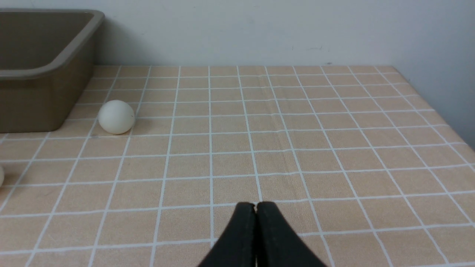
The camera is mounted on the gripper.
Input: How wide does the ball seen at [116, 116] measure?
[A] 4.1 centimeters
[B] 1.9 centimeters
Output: A
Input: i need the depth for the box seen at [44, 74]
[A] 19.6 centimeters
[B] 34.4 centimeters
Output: B
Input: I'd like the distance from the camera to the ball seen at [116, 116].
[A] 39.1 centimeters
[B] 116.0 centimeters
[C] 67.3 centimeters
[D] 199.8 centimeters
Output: A
